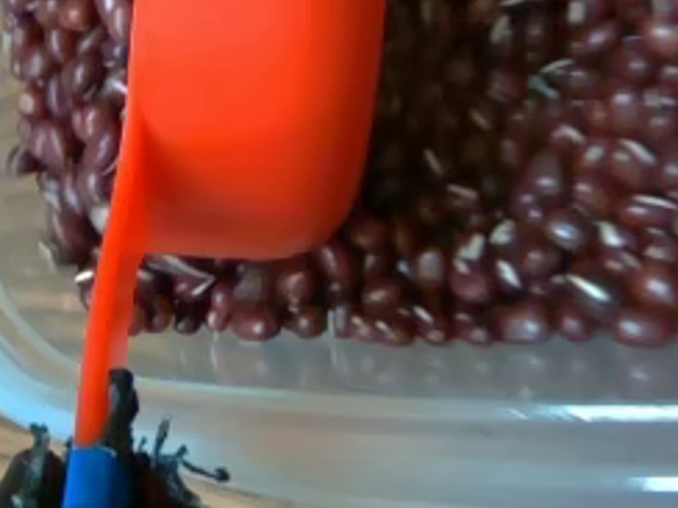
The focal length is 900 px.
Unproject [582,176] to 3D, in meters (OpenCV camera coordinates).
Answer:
(0.033, -0.011, 0.138)

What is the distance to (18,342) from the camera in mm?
139

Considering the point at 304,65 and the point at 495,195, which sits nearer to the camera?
the point at 304,65

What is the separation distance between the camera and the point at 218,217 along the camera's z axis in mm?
115

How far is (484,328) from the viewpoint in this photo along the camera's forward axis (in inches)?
5.61

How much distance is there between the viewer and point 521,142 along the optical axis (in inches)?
5.67

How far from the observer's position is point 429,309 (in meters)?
0.15

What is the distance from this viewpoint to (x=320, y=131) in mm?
112

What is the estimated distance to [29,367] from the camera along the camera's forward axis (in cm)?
13.5

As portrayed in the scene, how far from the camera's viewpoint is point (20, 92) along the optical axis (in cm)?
15.3

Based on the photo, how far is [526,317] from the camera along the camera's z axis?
13.9cm

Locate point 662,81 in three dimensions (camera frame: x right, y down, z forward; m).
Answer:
(0.044, -0.024, 0.137)

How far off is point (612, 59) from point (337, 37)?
1.93 inches

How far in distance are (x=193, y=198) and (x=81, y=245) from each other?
0.170 ft

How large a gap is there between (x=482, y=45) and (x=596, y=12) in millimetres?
17

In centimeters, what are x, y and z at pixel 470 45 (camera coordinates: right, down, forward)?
(2.0, -3.3, 14.7)

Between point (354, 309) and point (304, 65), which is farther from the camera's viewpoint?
point (354, 309)

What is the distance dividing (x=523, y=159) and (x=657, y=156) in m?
0.02

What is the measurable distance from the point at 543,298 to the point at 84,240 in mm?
74
